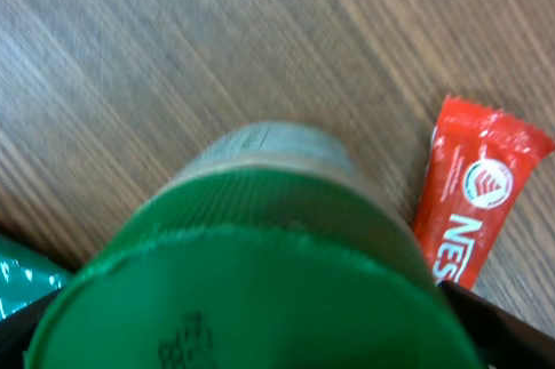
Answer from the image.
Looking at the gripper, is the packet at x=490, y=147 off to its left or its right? Right
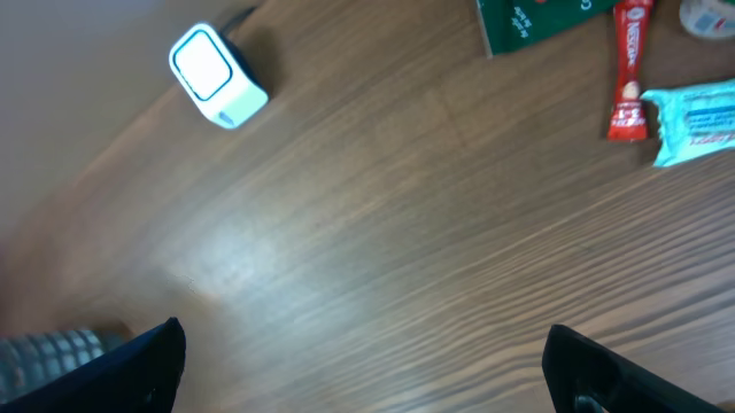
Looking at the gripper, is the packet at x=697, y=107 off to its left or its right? Right
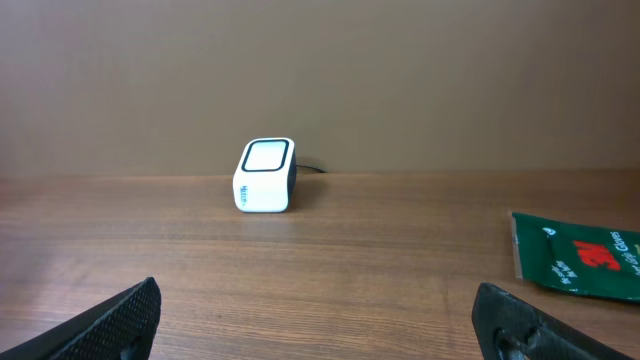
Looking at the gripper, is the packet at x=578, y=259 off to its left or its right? Right
